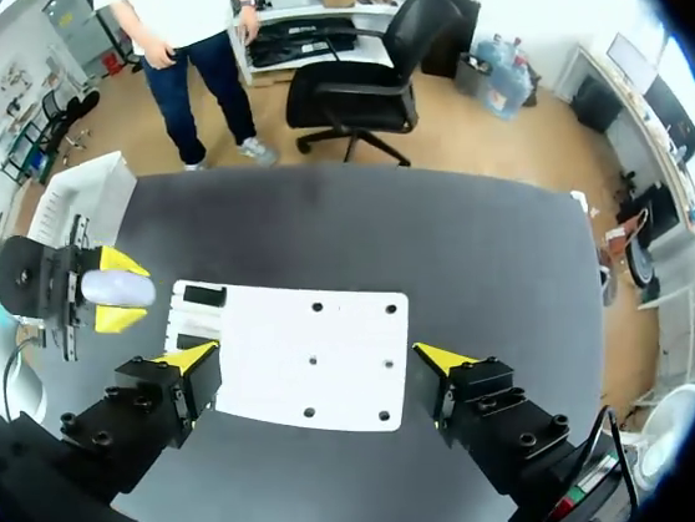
depth of the spot at column 143, row 150 (millimetres)	1405
dist the spot at column 348, row 186 to the spot at column 115, row 162 (millimetres)	406
larger camera distance the spot at column 115, row 162 or the spot at column 148, row 106	spot at column 148, row 106
depth order the spot at column 137, row 113 vs the spot at column 348, row 186 - farther	spot at column 137, row 113
the spot at column 528, row 333 z-depth (millimetres)	279
